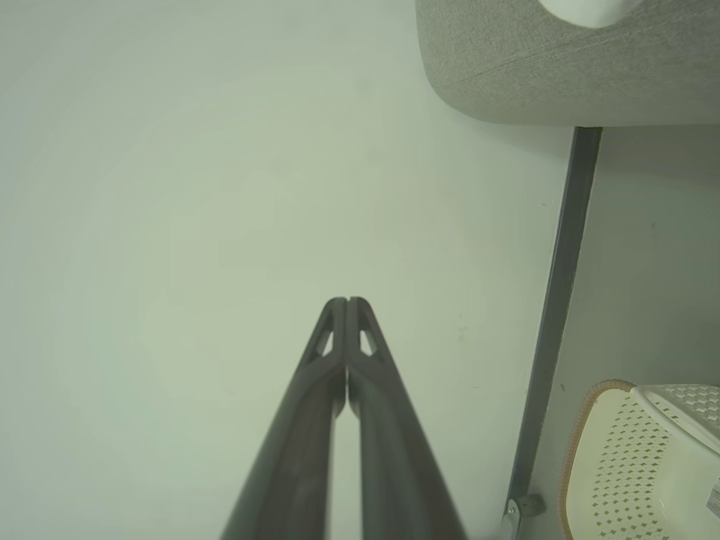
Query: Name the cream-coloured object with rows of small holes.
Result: A basket
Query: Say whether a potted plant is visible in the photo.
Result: No, there isn't one.
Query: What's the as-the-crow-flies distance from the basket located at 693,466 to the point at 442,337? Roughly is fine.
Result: 0.40 metres
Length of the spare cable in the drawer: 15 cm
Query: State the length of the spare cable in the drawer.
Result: 15 cm
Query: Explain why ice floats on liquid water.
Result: Ice floats because water expands as it freezes, making ice less dense than liquid water.
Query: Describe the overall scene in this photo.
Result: A dark two-fingered gripper points up from the bottom edge over a plain, pale surface. On the right are a rounded grey object at the top, a dark straight strip, and part of a cream basket with many small holes. The whole picture has a slight greenish tint.
